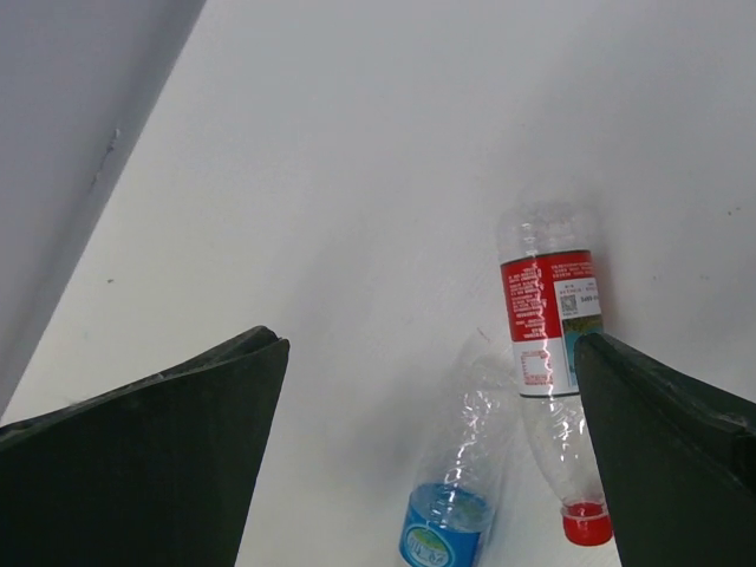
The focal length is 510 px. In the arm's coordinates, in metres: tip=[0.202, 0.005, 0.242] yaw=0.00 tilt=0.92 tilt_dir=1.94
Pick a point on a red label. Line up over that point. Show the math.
Red label: pixel (533, 274)
Spot straight below the gripper: (560, 301)
Error right in the image ≈ -0.017 m
Error up in the image ≈ 0.017 m
Image right, in the arm's axes = (cos(yaw), sin(yaw)) = (cos(0.00), sin(0.00)) = (1.000, 0.000)
Image up, in the arm's axes = (-sin(yaw), cos(yaw)) = (0.000, 1.000)
Move = error right × image right + error up × image up = -0.017 × (1.000, 0.000) + 0.017 × (0.000, 1.000) = (-0.017, 0.017) m
Target = tip + move = (0.202, 0.005) + (-0.017, 0.017) = (0.185, 0.022) m
Distance to move = √((-0.017)² + 0.017²) = 0.024 m
Already lined up (within 0.02 m)? 0.024 ≥ 0.02, so no
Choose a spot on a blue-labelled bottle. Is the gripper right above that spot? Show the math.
Blue-labelled bottle: pixel (460, 477)
Spot straight below the gripper: (560, 301)
Error right in the image ≈ -0.089 m
Error up in the image ≈ -0.149 m
Image right, in the arm's axes = (cos(yaw), sin(yaw)) = (cos(0.00), sin(0.00)) = (1.000, 0.000)
Image up, in the arm's axes = (-sin(yaw), cos(yaw)) = (0.000, 1.000)
Move = error right × image right + error up × image up = -0.089 × (1.000, 0.000) + (-0.149) × (0.000, 1.000) = (-0.089, -0.149) m
Target = tip + move = (0.202, 0.005) + (-0.089, -0.149) = (0.113, -0.144) m
Distance to move = √((-0.089)² + (-0.149)²) = 0.174 m
Lined up (within 0.02 m)? 0.174 ≥ 0.02, so no
